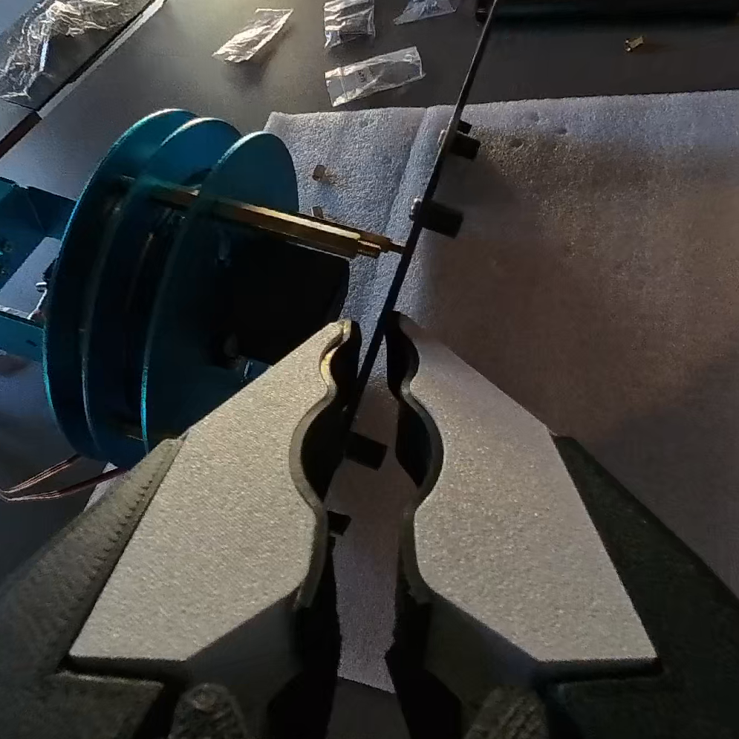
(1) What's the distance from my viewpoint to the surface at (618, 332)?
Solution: 26.0 cm
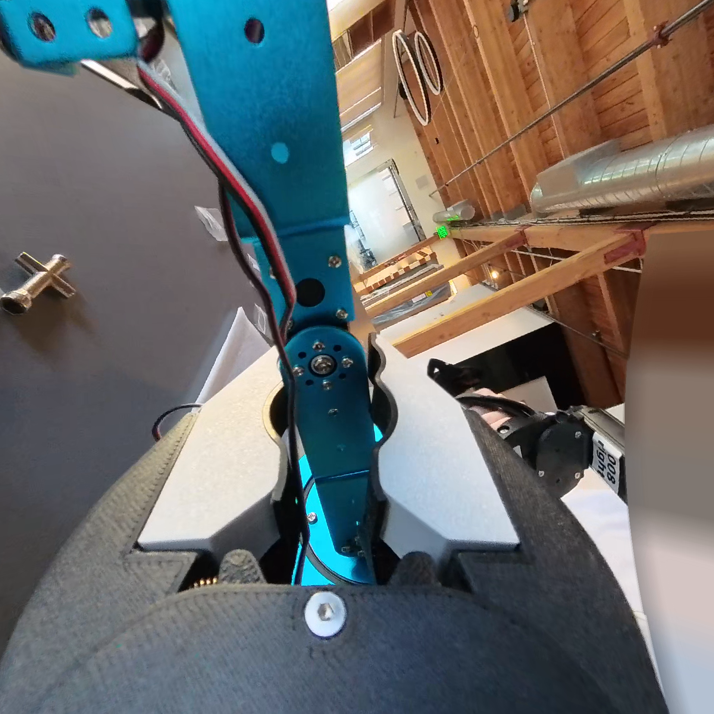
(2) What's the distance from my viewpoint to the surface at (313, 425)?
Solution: 11.5 cm
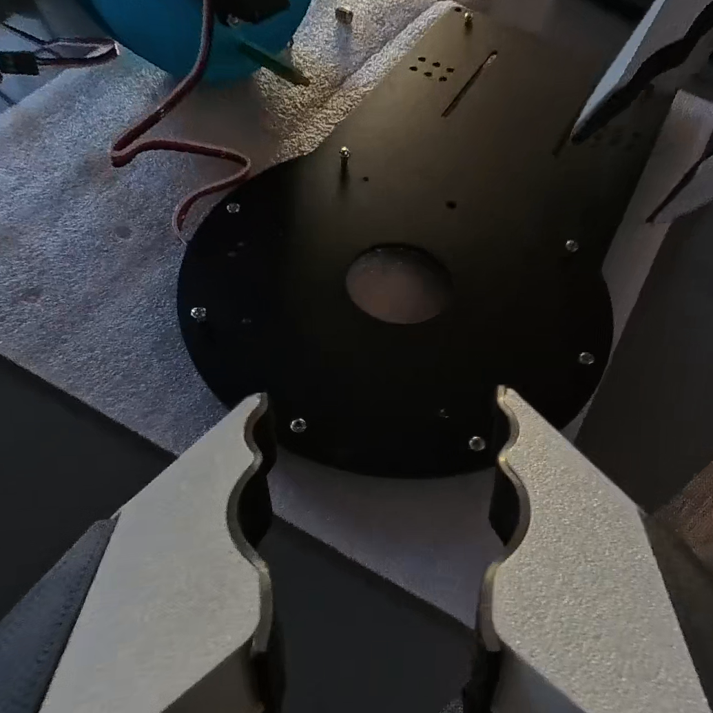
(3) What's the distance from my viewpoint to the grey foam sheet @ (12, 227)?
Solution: 23.6 cm
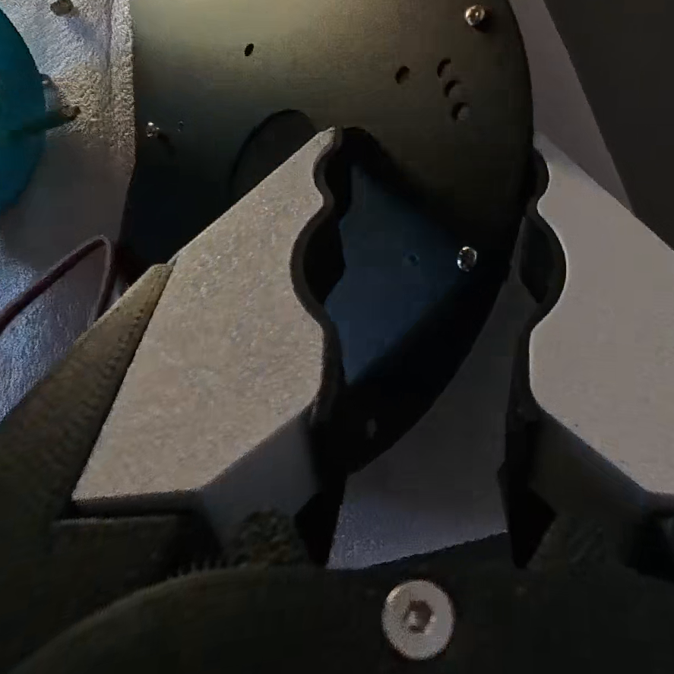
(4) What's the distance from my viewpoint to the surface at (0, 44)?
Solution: 25.6 cm
